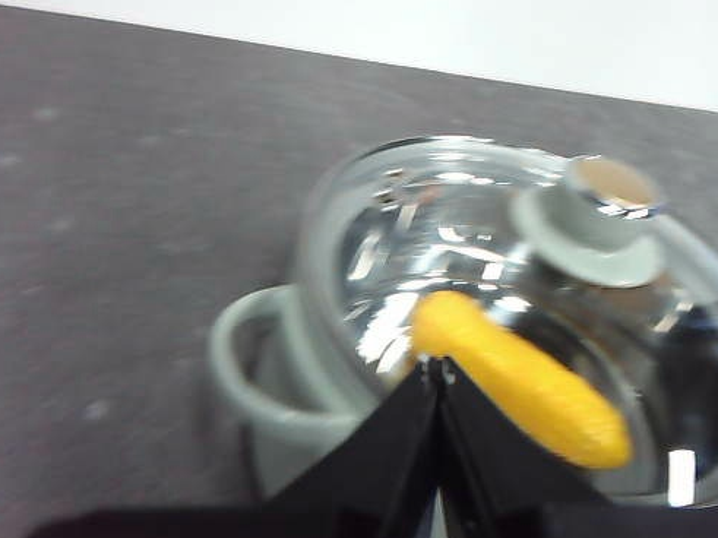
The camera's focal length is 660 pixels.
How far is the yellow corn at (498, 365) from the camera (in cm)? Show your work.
Actual size ≈ 13.1 cm
Edges: (416, 306), (628, 459)
Apparent size = √((628 − 416)² + (459 − 306)²) = 261 px
Distance from the camera = focal length × actual size / apparent size = 660 × 13.1 / 261 = 33.1 cm
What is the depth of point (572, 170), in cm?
28.0
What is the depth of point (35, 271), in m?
0.41
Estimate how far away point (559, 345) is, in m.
0.41
